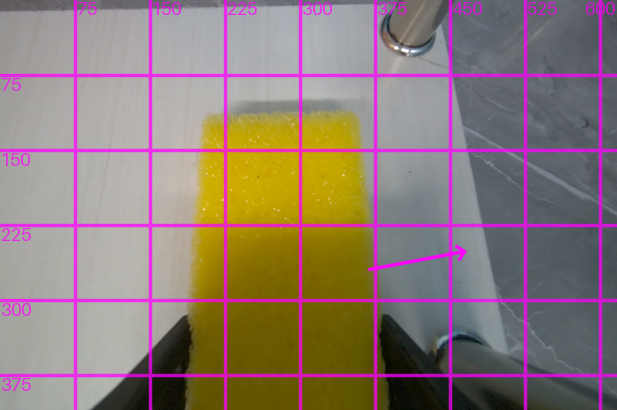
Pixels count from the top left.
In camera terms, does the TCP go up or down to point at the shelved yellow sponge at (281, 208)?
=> Up.
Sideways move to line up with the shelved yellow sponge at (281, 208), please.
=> Left by 0.2cm.
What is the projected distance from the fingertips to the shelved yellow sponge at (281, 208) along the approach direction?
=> Approx. 1.6cm.
